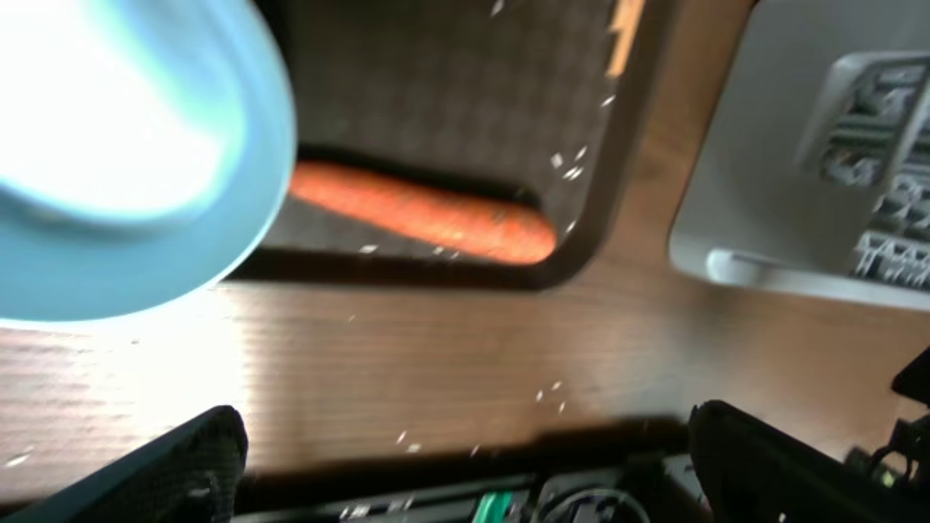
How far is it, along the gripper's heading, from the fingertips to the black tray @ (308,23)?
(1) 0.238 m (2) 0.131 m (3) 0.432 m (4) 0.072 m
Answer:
(2)
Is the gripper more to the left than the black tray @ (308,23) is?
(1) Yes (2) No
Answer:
(2)
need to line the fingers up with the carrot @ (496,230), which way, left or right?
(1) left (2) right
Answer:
(2)
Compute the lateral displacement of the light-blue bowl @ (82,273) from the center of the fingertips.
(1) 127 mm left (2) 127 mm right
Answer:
(1)
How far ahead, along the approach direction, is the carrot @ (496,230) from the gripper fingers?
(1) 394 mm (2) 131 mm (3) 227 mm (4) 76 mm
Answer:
(2)
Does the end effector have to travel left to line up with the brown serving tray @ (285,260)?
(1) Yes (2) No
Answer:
(1)
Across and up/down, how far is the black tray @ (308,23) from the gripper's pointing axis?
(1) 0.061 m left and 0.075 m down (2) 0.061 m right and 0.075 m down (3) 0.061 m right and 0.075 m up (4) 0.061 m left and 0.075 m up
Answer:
(4)
